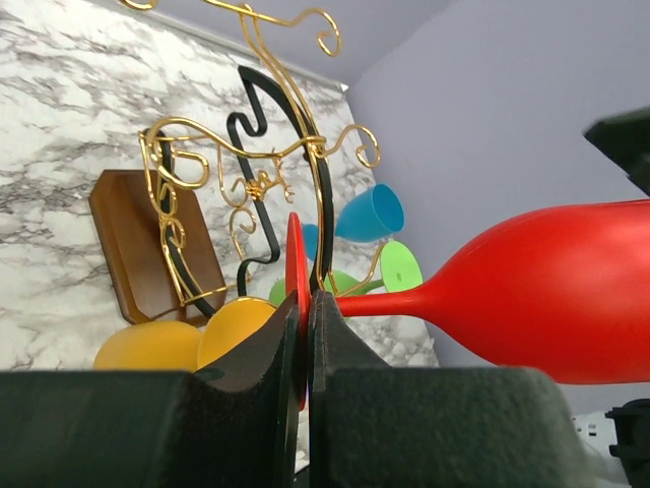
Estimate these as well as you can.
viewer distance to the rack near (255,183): 37.2 centimetres
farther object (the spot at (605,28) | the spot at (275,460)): the spot at (605,28)
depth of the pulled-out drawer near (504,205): pulled-out drawer not visible
